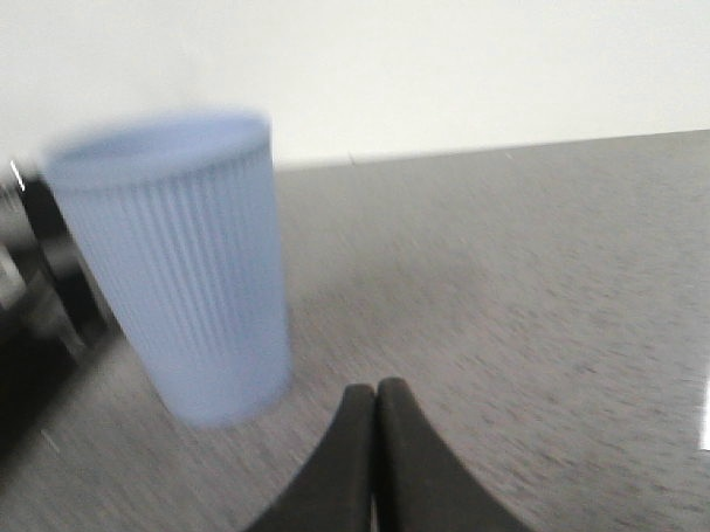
**Question:** do i go right to grab the pale blue ribbed cup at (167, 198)?
**Answer:** nope

**Question:** How much approach distance remains between the fingertips and the pale blue ribbed cup? Measure in meters.
**Answer:** 0.083 metres

**Question:** For alignment with the pale blue ribbed cup, how much vertical motion in the tool frame does the gripper need? Measure in meters.
**Answer:** 0.027 metres up

